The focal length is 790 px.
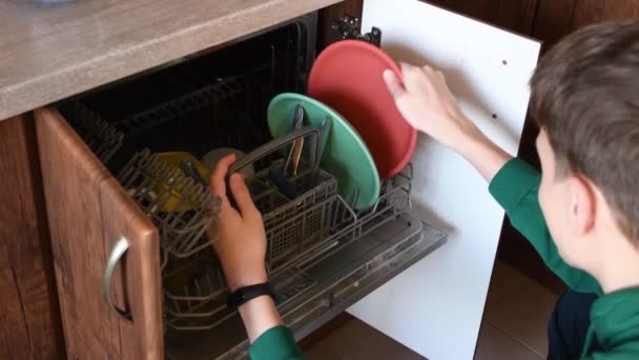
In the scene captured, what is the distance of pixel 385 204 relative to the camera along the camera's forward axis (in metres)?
1.29

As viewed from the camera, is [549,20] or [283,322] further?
[549,20]

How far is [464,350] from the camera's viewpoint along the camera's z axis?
4.50 ft

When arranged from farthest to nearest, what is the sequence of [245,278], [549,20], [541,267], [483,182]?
1. [541,267]
2. [549,20]
3. [483,182]
4. [245,278]

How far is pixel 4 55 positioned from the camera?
0.86 meters

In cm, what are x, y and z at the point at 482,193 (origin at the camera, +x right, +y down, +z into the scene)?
(25, 2, 120)

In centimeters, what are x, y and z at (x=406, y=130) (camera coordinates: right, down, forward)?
(13, -8, 121)

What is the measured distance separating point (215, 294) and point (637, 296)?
0.49m

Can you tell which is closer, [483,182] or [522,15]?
[483,182]

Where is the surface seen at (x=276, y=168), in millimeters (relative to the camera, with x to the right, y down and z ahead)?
(-63, -16, 1156)

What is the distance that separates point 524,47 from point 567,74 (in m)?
0.19

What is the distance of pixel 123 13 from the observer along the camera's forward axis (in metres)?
0.97

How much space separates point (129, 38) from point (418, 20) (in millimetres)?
436

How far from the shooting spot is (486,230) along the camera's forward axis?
4.01ft

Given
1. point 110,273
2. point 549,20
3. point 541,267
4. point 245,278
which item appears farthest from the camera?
point 541,267

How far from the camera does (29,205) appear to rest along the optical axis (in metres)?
0.96

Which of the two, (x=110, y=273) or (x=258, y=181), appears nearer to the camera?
(x=110, y=273)

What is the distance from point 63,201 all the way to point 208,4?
310 millimetres

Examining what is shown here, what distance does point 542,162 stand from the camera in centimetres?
96

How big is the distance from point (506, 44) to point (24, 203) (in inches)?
25.5

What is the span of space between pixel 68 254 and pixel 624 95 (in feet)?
2.14

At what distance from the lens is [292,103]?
1195 mm

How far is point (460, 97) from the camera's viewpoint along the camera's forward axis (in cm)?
115
